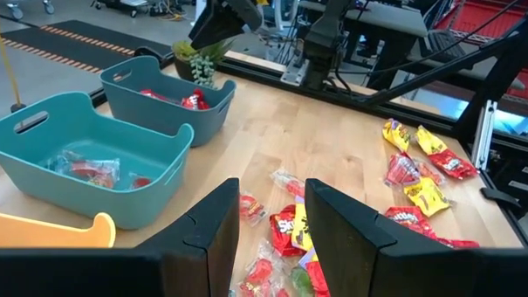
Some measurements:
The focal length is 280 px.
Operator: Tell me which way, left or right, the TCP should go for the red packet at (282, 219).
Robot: right
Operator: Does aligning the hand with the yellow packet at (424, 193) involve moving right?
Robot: yes
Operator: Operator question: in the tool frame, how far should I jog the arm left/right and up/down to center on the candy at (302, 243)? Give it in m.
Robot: right 0.049 metres, down 0.168 metres
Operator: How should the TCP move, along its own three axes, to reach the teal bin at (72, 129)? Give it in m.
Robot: left 0.267 metres, down 0.065 metres, forward 0.288 metres
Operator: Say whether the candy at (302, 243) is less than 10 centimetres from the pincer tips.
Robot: no
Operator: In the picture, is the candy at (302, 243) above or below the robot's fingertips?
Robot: below
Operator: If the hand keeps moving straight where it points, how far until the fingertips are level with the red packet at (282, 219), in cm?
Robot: 20.1 centimetres
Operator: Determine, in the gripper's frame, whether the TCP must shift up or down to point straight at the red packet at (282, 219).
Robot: down
